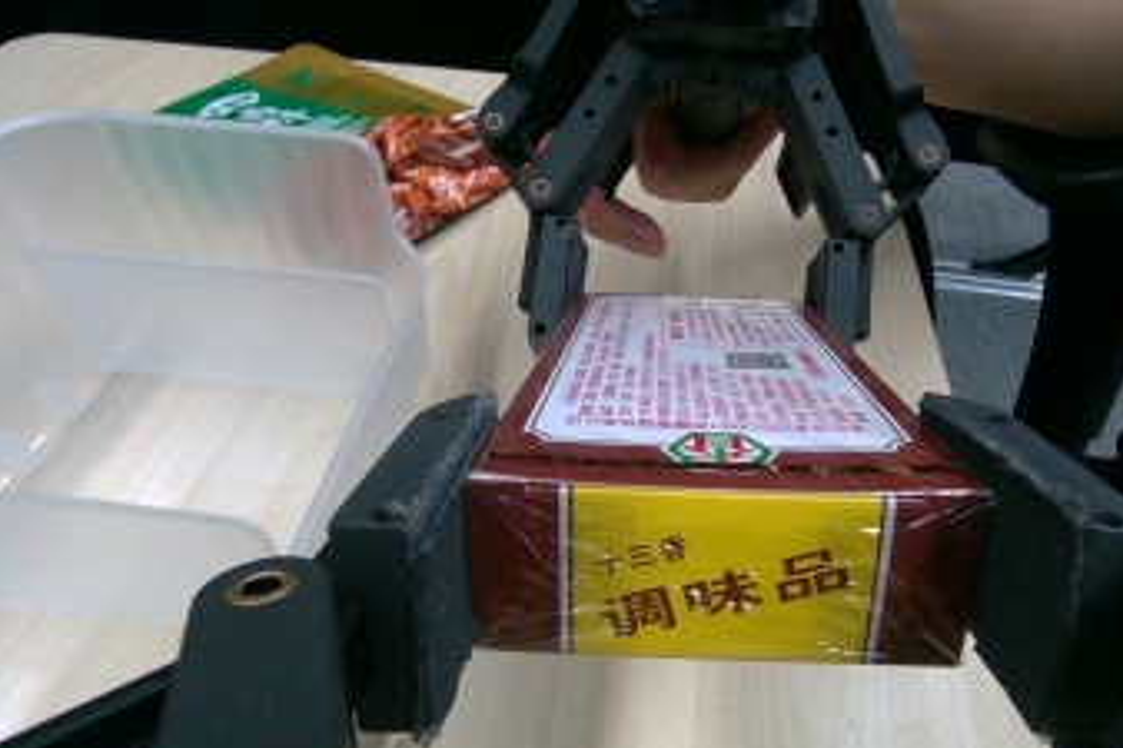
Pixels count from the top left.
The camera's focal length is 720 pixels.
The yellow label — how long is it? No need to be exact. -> 36 mm
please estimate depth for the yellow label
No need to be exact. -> 81 mm
